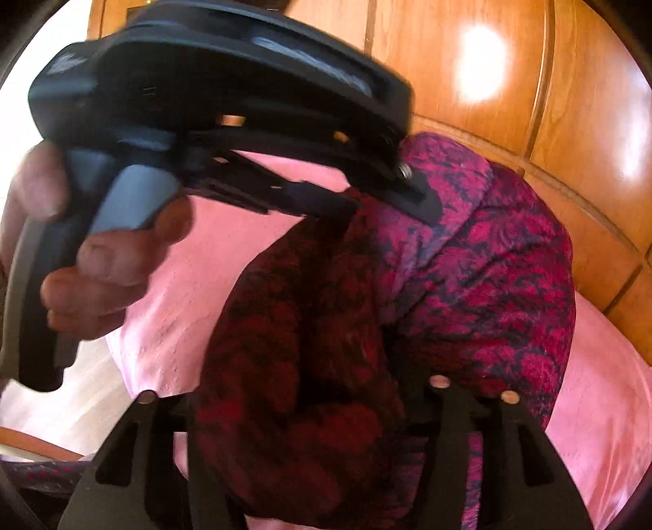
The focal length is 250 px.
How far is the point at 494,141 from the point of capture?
1.304 ft

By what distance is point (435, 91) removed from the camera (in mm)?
409

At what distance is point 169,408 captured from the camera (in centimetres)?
7.1

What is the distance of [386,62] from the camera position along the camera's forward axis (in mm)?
418

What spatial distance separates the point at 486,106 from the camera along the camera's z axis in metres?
0.355

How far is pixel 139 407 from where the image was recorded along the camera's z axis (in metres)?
0.064

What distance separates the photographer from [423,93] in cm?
43.5

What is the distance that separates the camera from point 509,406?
0.062 metres
